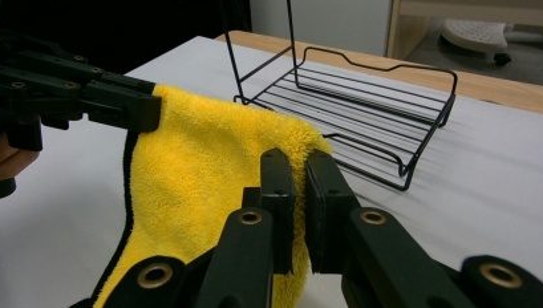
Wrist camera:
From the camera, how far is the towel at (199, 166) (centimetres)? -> About 16.0 centimetres.
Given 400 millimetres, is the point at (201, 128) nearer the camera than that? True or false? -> True.
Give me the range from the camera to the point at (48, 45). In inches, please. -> About 7.2 inches.
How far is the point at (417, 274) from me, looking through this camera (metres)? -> About 0.051 metres.
